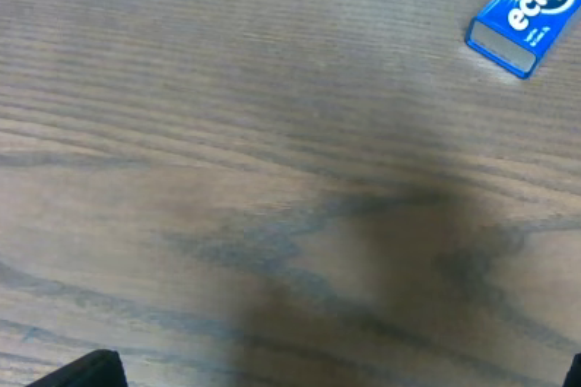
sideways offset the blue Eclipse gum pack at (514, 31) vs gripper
Right: 3.3 in.
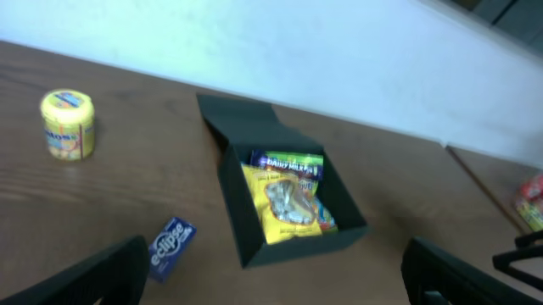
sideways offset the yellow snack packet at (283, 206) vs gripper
Right: 0.6 in.
